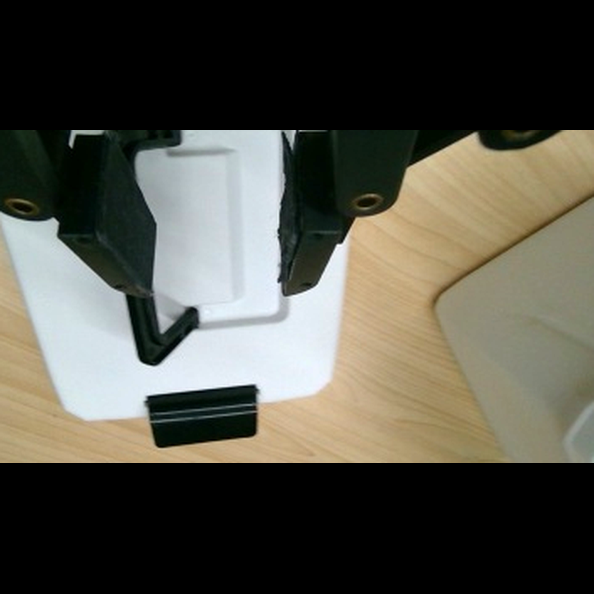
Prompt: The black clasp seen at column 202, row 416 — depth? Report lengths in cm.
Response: 22.2 cm

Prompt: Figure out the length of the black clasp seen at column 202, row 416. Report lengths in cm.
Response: 6.5 cm

